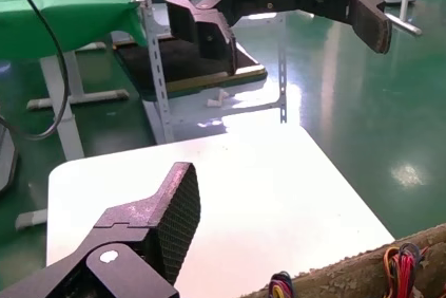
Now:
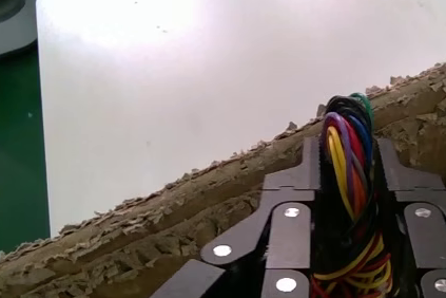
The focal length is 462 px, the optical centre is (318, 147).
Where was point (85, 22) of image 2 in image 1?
[88, 197]
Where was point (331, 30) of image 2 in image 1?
[276, 226]
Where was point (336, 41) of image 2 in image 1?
[279, 234]
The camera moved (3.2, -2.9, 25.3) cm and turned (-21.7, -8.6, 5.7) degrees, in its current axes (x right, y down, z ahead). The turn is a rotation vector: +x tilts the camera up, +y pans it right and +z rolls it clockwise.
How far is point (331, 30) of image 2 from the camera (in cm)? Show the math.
Same point in image 1: (276, 226)
Lens distortion: small
Without the rotation = (276, 226) rotated by (21.7, 8.6, -5.7) degrees = (345, 49)
Shift in y = 49 - 30 = 19 px
Pixels from centre = 49 - 147 = -98 px
Depth = (focal length × move down - pixels from centre × move ahead) / shift = (462 × (-2.9) - (-98) × 25.3) / 19 = (-1339.8 - (-2479.4)) / 19 = 1139.6 / 19 = 60.0 cm
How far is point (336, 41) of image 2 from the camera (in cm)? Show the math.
Same point in image 1: (279, 234)
Lens distortion: small
Without the rotation = (279, 234) rotated by (21.7, 8.6, -5.7) degrees = (349, 57)
Shift in y = 57 - 41 = 16 px
Pixels from centre = 57 - 147 = -90 px
Depth = (focal length × move down - pixels from centre × move ahead) / shift = (462 × (-2.9) - (-90) × 25.3) / 16 = (-1339.8 - (-2277)) / 16 = 937.2 / 16 = 58.6 cm
